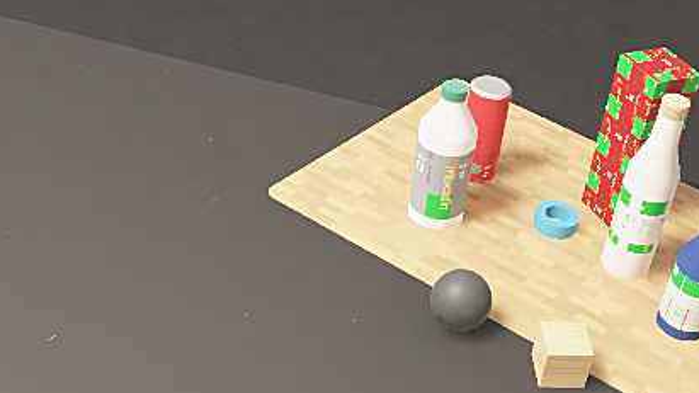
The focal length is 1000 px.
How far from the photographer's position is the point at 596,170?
1.248 meters

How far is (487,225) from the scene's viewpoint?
48.43 inches

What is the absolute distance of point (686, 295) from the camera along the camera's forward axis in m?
1.050

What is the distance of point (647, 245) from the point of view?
1.136 metres

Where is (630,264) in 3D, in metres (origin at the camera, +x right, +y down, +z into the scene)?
(0.333, 0.080, 1.152)

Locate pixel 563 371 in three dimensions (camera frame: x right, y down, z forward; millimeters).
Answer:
(219, 179, 998)

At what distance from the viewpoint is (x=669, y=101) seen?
3.447 feet

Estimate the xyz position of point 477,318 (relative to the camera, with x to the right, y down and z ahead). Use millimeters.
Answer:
(134, 129, 1039)

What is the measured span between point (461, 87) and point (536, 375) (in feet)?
1.108

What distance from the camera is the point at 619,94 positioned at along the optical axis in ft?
3.860

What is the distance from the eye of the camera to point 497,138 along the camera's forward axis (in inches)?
49.76

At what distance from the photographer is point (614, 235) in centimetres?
114.9

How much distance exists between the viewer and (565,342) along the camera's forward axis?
3.273 feet
